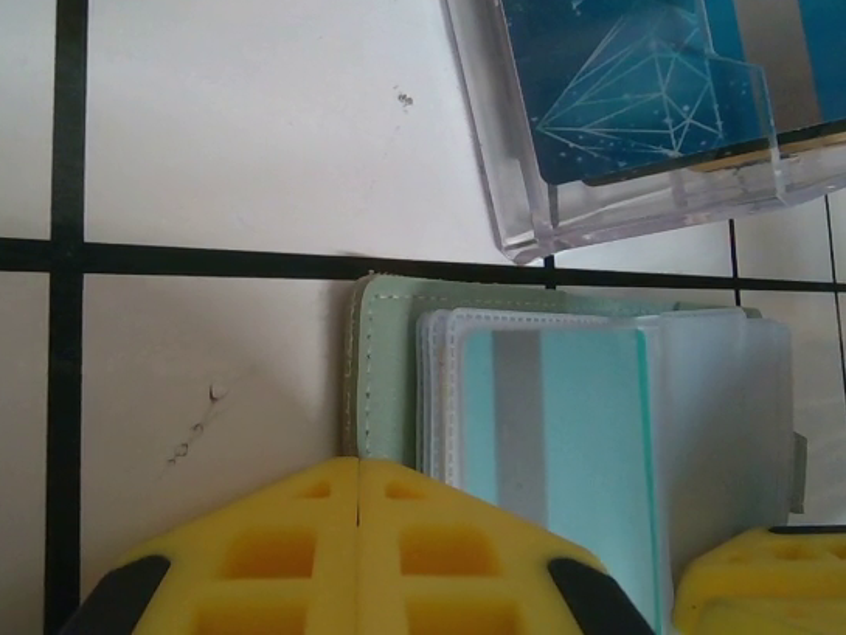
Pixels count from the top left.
I need to move sideways to line up with the teal-striped card at column 554, row 433, and the move is 4 cm to the right.
I need to move sideways to line up with the blue card at column 601, row 30, and the move is 4 cm to the right.
In the camera picture, the vertical way to aim at the blue card at column 601, row 30 is up.
Projected onto the approach axis, the distance from the fingertips to the blue card at column 601, row 30 comes to 5 cm.
